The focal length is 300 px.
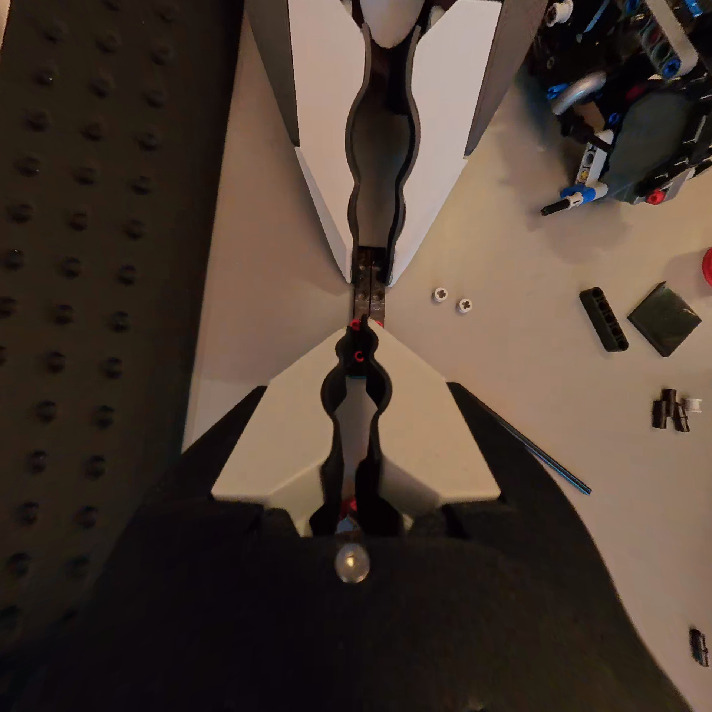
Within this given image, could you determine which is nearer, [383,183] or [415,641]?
[415,641]

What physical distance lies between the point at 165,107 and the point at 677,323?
30.1cm

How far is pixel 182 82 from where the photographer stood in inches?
5.75

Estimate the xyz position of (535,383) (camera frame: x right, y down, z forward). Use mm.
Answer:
(103, 16, 171)

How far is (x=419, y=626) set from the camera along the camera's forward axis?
0.140 feet

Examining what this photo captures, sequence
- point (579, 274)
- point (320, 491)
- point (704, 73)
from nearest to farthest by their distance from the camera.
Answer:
point (320, 491)
point (704, 73)
point (579, 274)

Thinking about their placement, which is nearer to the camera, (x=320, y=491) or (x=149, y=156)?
(x=320, y=491)

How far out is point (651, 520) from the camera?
0.171m

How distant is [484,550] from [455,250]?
157mm

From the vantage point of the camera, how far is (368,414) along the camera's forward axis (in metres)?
0.162

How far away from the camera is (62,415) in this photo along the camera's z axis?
5.18 inches

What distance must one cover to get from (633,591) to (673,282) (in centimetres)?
18.1

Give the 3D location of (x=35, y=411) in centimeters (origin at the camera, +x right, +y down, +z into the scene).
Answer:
(-14.0, 2.4, 13.1)

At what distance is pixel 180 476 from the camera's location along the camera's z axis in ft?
0.219

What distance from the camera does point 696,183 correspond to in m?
0.186

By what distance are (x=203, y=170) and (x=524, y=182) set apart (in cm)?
18.0

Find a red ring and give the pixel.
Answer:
[359, 356]

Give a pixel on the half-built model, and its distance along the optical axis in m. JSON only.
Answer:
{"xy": [639, 127], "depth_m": 0.144}

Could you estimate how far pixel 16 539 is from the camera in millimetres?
127
